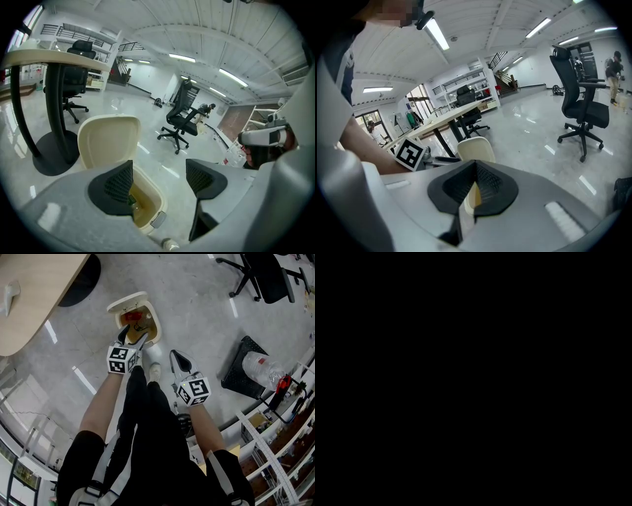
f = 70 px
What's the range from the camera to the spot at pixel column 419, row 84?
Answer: 2.96 metres
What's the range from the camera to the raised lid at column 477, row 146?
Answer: 0.39 metres
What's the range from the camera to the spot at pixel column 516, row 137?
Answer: 1.15 metres
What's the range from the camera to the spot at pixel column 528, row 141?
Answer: 0.95 metres
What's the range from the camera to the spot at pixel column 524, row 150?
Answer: 0.86 metres
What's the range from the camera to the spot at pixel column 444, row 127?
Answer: 3.32 metres
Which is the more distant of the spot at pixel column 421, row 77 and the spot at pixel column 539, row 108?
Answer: the spot at pixel column 421, row 77
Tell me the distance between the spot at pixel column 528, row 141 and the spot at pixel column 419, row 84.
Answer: 4.80 metres
